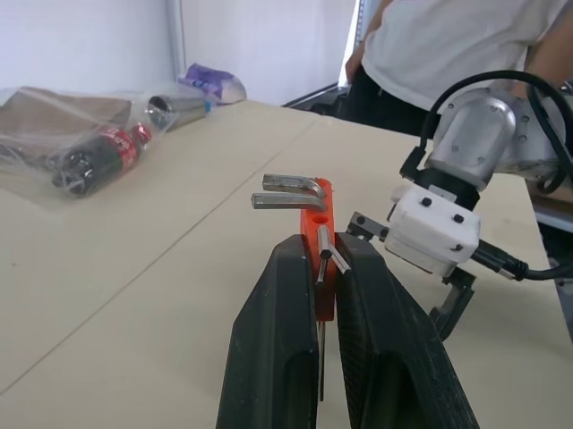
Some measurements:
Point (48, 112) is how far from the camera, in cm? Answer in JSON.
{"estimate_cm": 50.2}

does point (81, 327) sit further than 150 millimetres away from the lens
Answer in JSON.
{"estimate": true}

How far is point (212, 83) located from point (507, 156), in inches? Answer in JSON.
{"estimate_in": 24.9}

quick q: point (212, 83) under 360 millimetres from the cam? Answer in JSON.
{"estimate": false}

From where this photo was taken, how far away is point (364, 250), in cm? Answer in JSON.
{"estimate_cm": 8.1}

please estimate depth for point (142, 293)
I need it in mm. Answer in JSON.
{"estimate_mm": 314}

